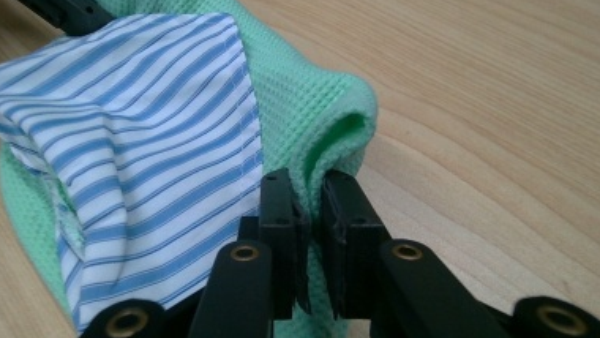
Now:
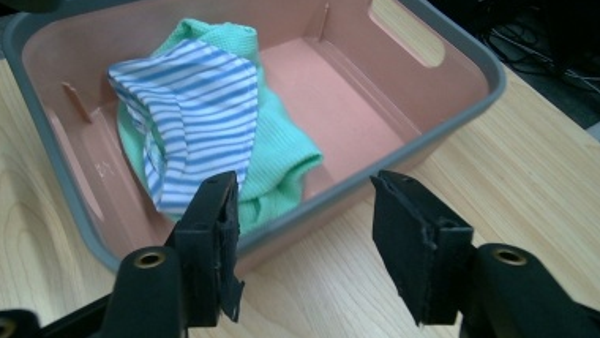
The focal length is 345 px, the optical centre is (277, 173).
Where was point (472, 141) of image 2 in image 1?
out of view
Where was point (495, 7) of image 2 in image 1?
out of view
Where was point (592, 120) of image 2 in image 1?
out of view
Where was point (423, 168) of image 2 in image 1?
out of view
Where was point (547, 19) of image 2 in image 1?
out of view
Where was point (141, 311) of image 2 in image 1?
on the gripper
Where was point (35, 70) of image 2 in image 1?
out of view
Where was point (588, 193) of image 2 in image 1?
out of view
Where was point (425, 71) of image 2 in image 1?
out of view
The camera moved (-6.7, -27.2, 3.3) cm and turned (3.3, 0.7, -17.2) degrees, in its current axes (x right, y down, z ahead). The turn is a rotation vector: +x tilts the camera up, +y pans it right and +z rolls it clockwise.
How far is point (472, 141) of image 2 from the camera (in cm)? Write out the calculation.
In image 1: out of view, so can't triangulate
Depth by eye ≈ 31.2 cm
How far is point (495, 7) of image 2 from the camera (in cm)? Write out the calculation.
In image 1: out of view, so can't triangulate
Depth by eye ≈ 145.0 cm
